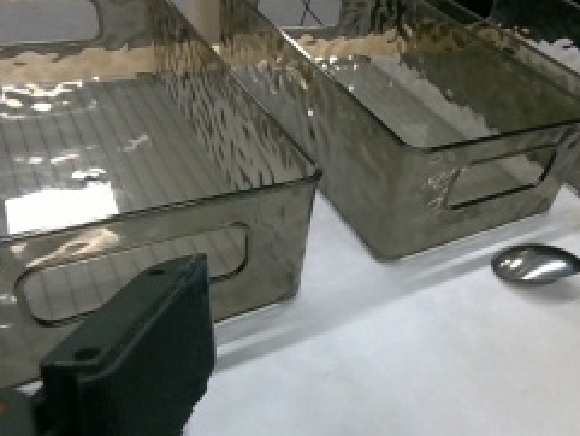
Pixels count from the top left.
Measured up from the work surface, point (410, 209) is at 4 centimeters.
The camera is 20 centimeters above the work surface.
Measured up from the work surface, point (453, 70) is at 4 centimeters.
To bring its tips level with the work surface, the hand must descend 12 centimeters.
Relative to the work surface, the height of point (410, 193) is 5 centimeters.
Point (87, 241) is 7 centimeters above the work surface.
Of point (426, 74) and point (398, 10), point (426, 74) is lower.
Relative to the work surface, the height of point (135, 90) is 0 centimeters.
